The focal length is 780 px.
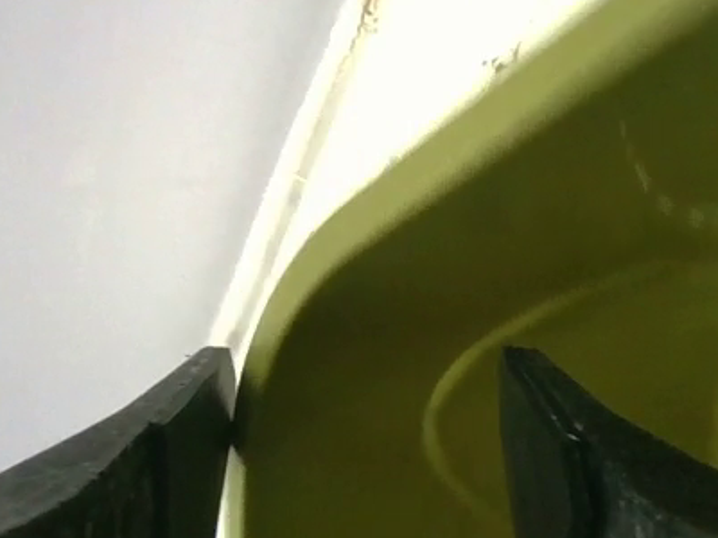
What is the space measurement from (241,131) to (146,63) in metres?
0.076

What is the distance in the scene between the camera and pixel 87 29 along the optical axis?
37.2cm

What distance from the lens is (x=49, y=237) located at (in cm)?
45.8

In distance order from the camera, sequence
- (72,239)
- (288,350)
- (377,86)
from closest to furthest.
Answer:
(288,350) → (377,86) → (72,239)

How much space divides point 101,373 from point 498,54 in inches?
15.55

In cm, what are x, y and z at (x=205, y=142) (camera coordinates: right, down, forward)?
(-8.8, -7.3, 45.5)

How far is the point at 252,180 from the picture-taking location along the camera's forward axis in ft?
1.612

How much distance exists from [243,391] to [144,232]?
0.372 metres

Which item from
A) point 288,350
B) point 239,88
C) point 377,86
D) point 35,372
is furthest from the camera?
point 35,372

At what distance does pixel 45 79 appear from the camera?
38.3 cm

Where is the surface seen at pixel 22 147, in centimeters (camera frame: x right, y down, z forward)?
(-17.0, -6.2, 40.5)

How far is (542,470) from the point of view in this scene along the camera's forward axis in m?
0.108

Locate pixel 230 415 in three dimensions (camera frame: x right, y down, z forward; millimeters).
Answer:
(-23, 26, 139)

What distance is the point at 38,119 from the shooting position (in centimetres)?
39.7

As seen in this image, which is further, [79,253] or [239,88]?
[79,253]

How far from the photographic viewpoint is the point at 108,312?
0.531 m

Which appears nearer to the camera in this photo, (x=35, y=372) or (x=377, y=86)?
(x=377, y=86)

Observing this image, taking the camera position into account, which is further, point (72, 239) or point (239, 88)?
point (72, 239)

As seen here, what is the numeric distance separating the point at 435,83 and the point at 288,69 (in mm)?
117

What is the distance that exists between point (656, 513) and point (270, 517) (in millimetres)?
86

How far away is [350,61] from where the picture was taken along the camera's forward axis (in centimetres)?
41.0

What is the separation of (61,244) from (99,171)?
0.059 meters

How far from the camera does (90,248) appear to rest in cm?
47.9
